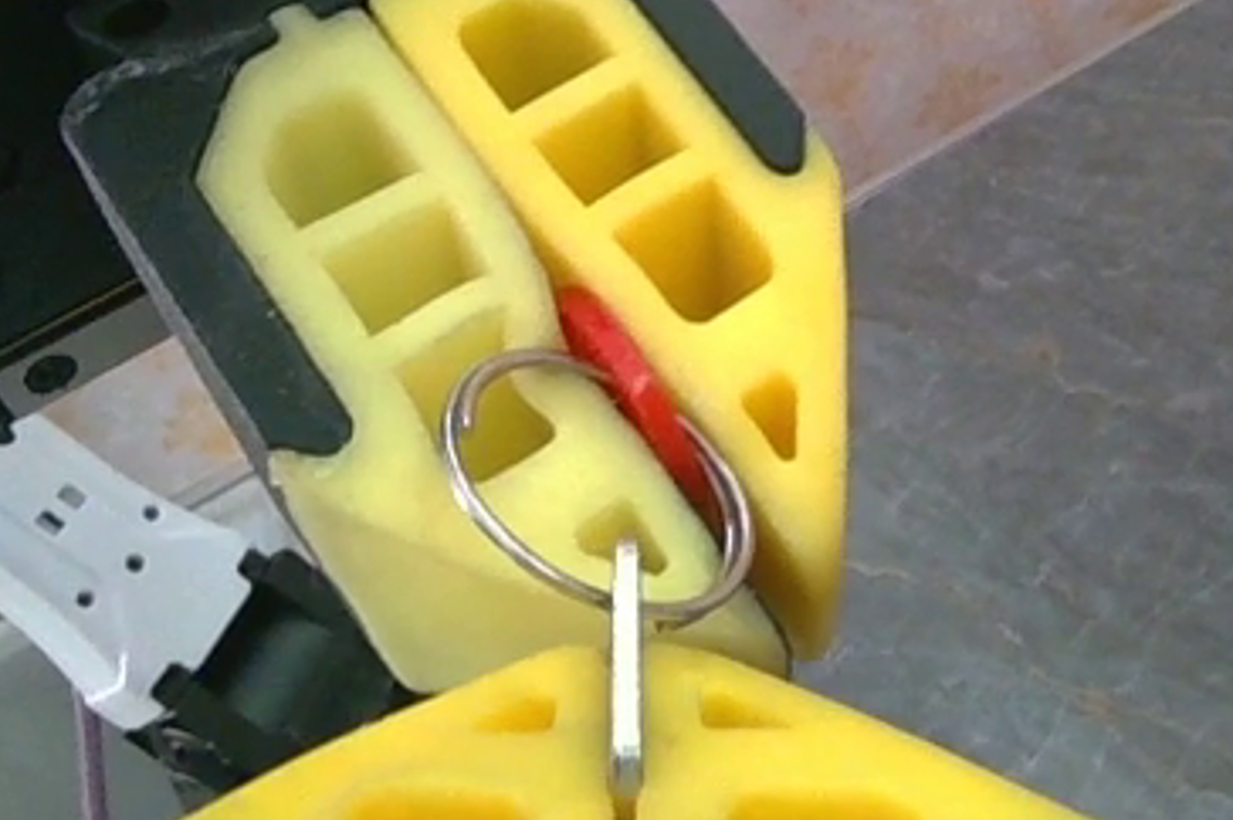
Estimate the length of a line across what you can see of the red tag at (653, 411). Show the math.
True size ≈ 1.9 cm
Endpoints: (559, 290), (709, 482)
Apparent size = √((709 − 559)² + (482 − 290)²) = 244 px
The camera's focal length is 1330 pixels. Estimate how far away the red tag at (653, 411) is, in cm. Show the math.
Depth = focal length × true size / apparent size = 1330 × 1.9 / 244 = 10.4 cm
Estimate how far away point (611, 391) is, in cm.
10.3
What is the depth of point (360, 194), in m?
0.115
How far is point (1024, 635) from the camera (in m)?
0.490
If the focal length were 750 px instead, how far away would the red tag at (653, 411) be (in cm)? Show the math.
Depth = focal length × true size / apparent size = 750 × 1.9 / 244 = 5.8 cm
